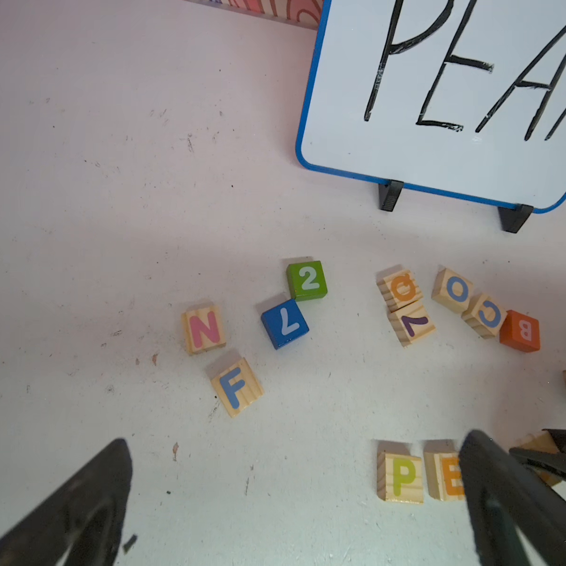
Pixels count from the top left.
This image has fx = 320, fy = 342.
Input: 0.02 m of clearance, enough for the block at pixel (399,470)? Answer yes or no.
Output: no
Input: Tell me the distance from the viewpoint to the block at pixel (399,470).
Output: 0.236 m
